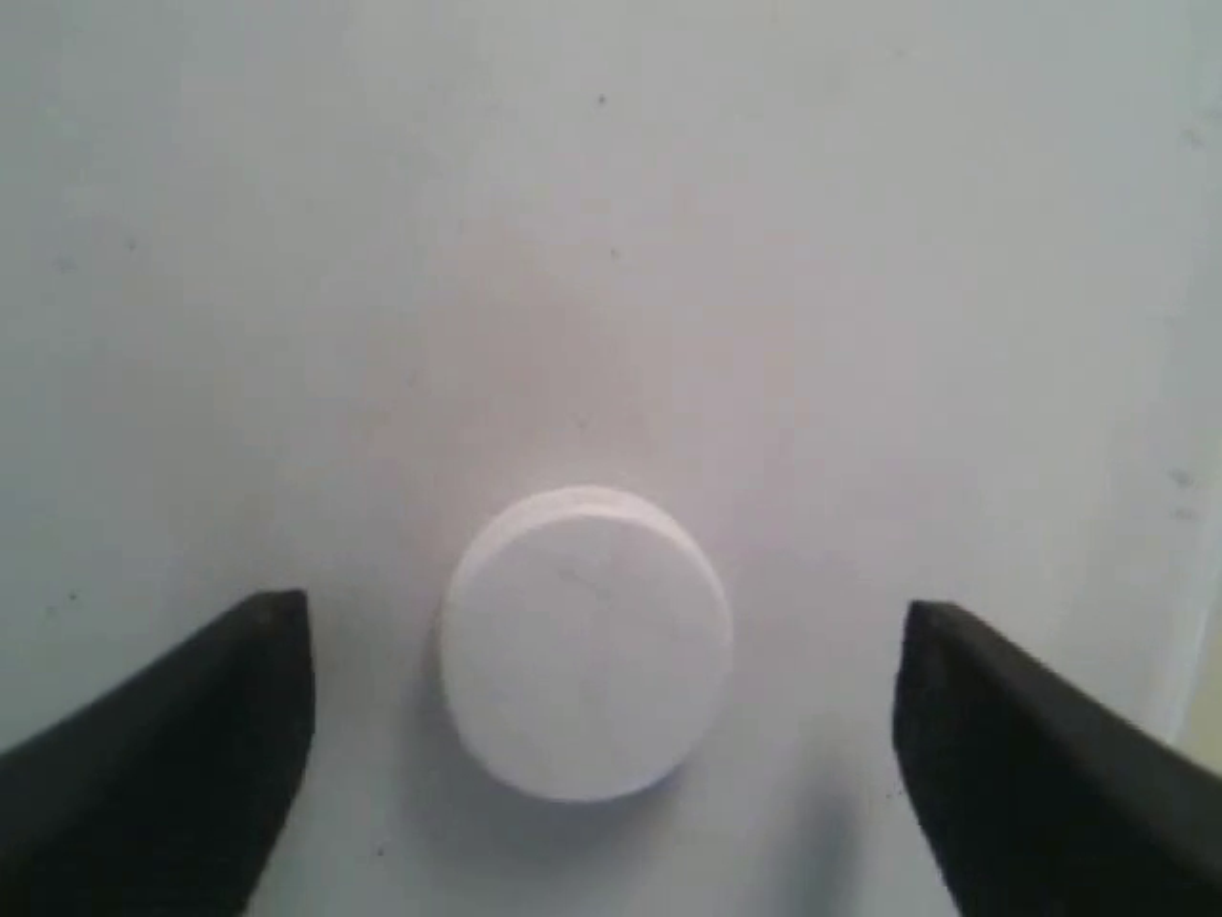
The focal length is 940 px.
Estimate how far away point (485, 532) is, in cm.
12.9
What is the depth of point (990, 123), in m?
0.13
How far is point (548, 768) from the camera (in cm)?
12.3
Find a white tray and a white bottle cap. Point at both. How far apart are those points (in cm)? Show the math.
White tray: at (575, 230), depth ≈ 12.8 cm
White bottle cap: at (587, 648), depth ≈ 12.3 cm
Difference in the image plane ≈ 5.6 cm
Depth difference = 12.8 − 12.3 = 0.5 cm
Straight-line distance = √(difference in the image plane² + depth difference²) = √(5.6² + 0.5²) = 5.6 cm
